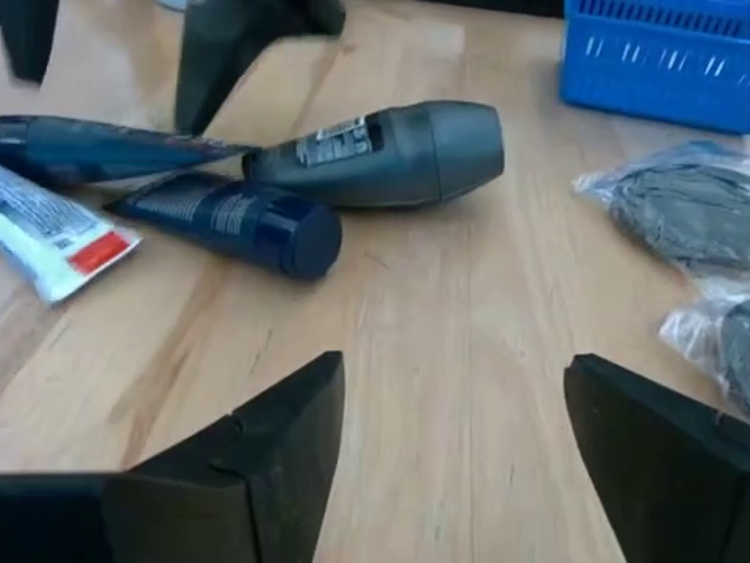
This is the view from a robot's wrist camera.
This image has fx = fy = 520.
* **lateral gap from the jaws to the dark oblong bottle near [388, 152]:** Left: 1.7 centimetres.
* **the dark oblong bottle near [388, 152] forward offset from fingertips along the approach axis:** 11.6 centimetres.
